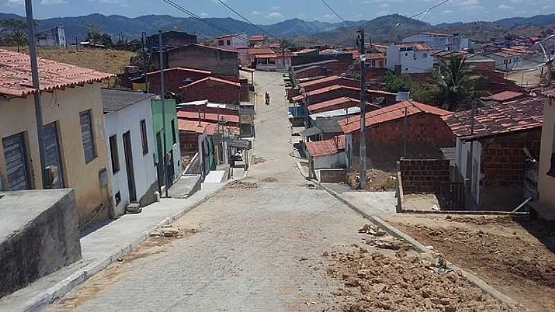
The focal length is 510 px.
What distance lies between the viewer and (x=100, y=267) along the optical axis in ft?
25.6

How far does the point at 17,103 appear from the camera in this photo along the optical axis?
28.9 feet

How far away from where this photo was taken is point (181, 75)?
51.2m

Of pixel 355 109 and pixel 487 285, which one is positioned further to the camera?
pixel 355 109

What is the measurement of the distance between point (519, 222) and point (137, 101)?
38.4 feet

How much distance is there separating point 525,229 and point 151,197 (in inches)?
489

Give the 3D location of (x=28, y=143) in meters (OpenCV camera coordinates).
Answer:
(-4.46, -0.23, 9.15)

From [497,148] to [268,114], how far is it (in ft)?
132

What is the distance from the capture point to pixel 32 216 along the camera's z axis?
666 cm

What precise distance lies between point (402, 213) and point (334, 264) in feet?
19.9

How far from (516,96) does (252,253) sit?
36.6 metres

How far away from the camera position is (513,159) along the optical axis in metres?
14.0

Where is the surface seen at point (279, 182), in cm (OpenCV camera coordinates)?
(12, 133, 2608)

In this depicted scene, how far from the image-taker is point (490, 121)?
15.4 m

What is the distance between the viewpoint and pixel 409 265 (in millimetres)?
7387

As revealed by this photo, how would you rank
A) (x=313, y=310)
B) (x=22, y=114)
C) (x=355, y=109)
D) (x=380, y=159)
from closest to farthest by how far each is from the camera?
(x=313, y=310), (x=22, y=114), (x=380, y=159), (x=355, y=109)

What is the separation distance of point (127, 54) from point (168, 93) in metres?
24.3

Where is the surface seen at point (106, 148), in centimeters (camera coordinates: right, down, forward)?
(-449, -19, 1344)

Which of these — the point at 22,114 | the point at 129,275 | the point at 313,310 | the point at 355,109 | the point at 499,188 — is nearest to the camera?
the point at 313,310

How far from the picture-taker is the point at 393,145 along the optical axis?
24.3 m

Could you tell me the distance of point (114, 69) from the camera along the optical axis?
2217 inches

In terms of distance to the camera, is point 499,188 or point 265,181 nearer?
point 499,188

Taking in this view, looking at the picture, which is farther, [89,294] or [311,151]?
[311,151]
